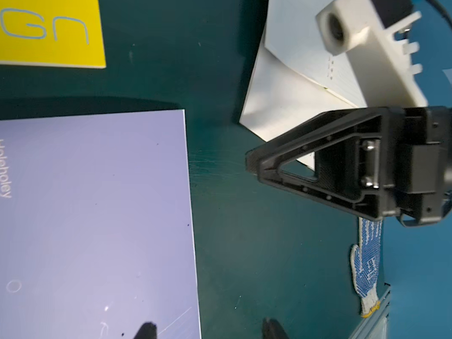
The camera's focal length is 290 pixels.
the purple cover at (81, 232) left-right offset from the gripper axis:
Left by 8.1 cm.
fingers to the purple cover at (81, 232) forward along the tool axis:
7.8 cm.
